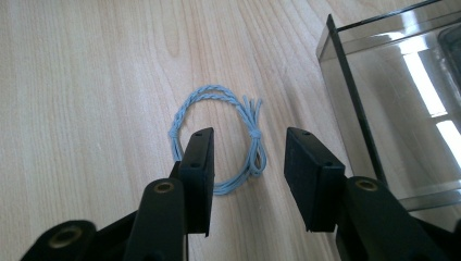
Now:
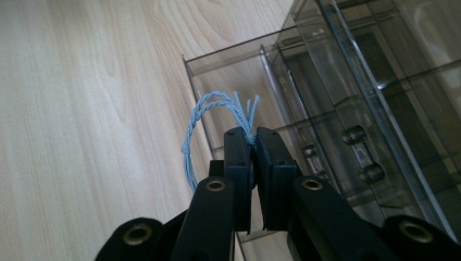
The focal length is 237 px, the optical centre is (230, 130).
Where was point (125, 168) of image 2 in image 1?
hidden
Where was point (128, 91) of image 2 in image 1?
[200, 83]
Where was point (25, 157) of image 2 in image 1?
[48, 178]
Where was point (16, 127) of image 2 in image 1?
[39, 132]
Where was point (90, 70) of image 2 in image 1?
[144, 47]
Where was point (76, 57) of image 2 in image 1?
[124, 27]
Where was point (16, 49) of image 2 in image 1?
[45, 15]
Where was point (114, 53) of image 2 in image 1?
[180, 22]
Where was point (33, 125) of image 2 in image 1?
[60, 130]
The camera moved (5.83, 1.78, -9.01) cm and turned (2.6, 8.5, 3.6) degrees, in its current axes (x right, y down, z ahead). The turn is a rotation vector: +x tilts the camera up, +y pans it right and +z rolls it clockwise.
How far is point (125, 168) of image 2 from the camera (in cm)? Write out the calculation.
In image 1: hidden, so can't triangulate
Depth ≈ 21.5 cm
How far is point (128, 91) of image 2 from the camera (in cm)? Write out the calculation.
In image 1: (200, 83)
Lens distortion: small
With the camera's turn undone = (200, 83) rotated by (-2.6, -8.5, -3.6) degrees = (161, 96)
Shift in x = 161 − 128 = 33 px
Pixels from centre = 161 − 230 = -69 px
Depth = (focal length × move right − pixels from centre × move ahead) ÷ shift = (237 × 5.83 − (-69) × (-9.01)) ÷ 33 = (1381.71 − 621.69) ÷ 33 = 760.02 ÷ 33 = 23.0 cm
